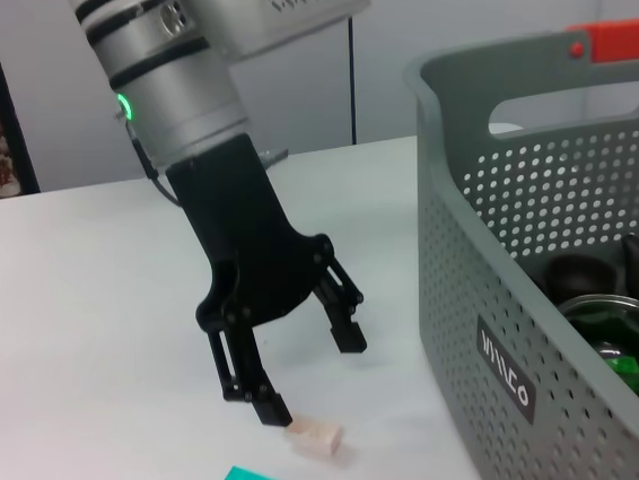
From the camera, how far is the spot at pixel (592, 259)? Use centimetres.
Looking through the camera, the spot at pixel (592, 259) is about 50.3 cm away.

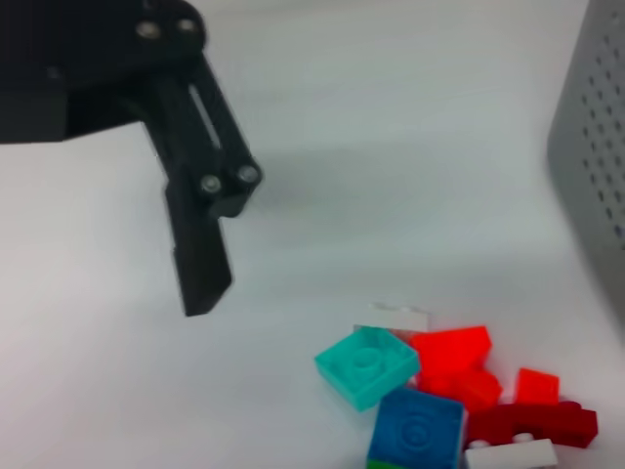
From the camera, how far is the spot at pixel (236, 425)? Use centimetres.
Looking through the camera, the spot at pixel (236, 425) is about 24.2 cm away.

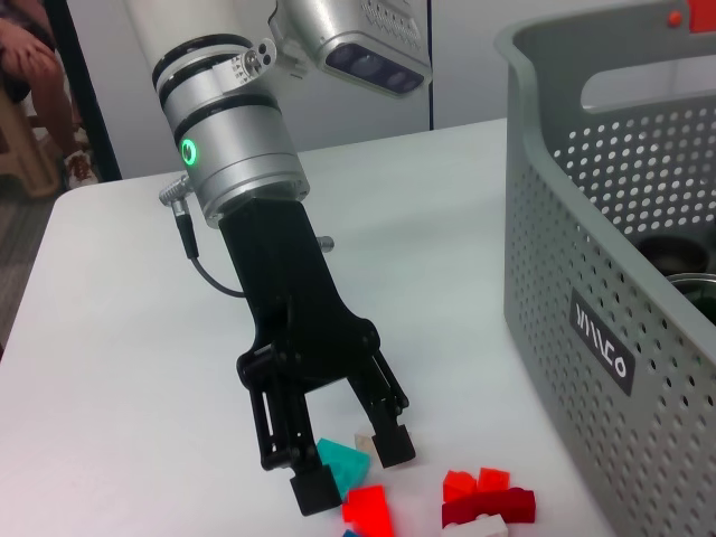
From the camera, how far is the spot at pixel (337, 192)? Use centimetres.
Looking through the camera, the spot at pixel (337, 192) is about 64.9 cm away.

